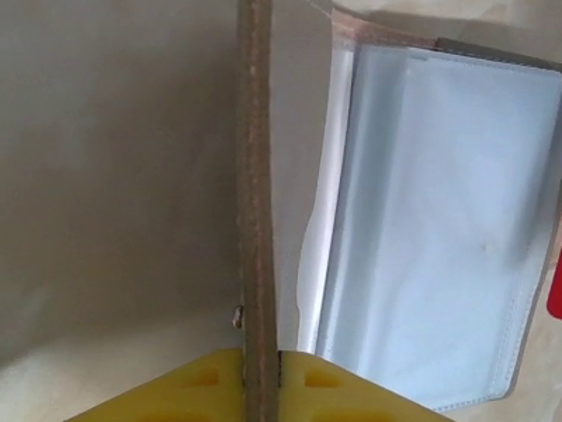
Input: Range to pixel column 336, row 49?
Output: 12.1cm
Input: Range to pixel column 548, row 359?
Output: 22.9cm
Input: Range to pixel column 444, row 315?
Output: 14.9cm
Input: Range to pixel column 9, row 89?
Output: 8.8cm
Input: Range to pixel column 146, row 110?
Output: 10.3cm
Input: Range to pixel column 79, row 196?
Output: 9.9cm
